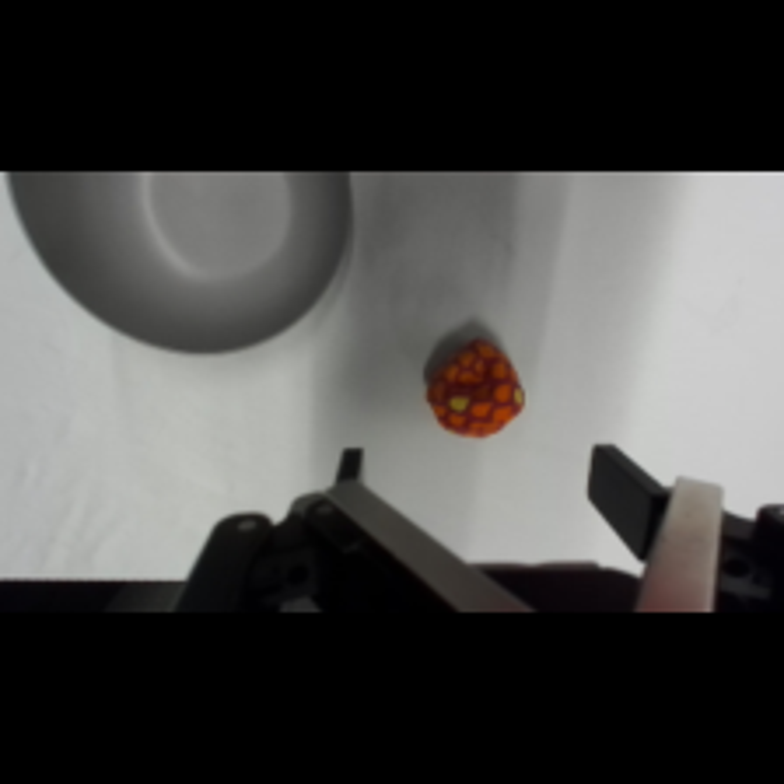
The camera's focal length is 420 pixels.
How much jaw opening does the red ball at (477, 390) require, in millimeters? Close to 59 mm.
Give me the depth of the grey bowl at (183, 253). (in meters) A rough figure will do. It's 0.29 m away.
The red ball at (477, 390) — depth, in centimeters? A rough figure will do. 27 cm, roughly.
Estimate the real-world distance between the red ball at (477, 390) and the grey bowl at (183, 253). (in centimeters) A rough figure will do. Just about 22 cm.
